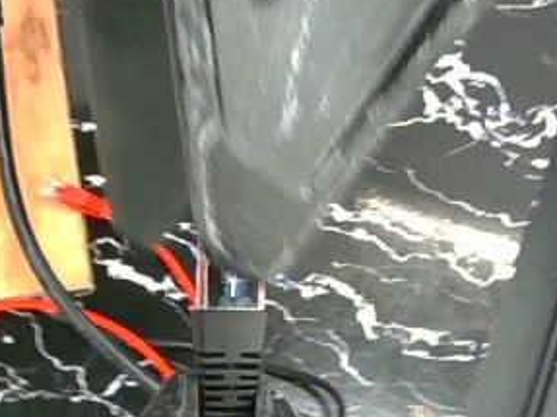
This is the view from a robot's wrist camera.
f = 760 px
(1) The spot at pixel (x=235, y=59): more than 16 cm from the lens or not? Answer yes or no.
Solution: no
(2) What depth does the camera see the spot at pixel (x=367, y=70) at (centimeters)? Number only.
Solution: 10.2
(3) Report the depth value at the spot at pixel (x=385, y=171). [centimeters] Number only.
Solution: 52.9
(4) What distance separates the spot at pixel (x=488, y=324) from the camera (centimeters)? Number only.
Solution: 49.0
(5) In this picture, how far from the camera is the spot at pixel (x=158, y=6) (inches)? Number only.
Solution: 7.2
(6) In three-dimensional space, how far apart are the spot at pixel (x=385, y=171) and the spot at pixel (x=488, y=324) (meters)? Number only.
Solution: 0.124
